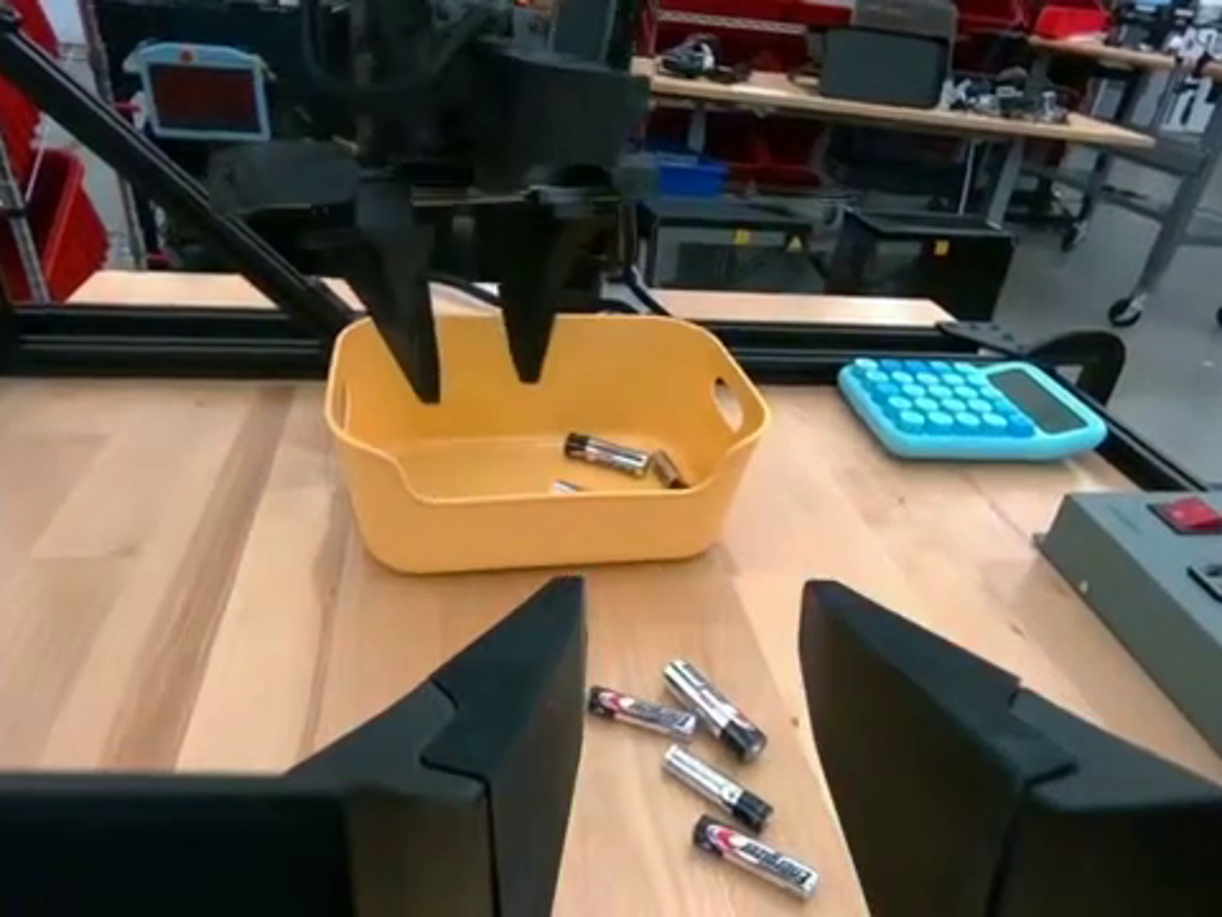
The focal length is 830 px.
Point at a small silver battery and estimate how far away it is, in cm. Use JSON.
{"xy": [591, 449], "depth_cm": 47.9}
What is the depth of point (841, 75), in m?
2.677
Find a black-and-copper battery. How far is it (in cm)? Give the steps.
Position in the image: (731, 798)
Edges: (668, 753), (764, 820)
Span in pixels = sqrt((764 - 668)**2 + (820 - 753)**2) = 117 px
True span ~ 4.1 cm
Depth = focal length * true span / span in pixels = 830 * 4.1 / 117 = 29.1 cm
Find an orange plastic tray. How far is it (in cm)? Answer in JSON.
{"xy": [454, 462], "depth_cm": 46.6}
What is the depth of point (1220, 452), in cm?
243.7
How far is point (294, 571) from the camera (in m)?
0.382
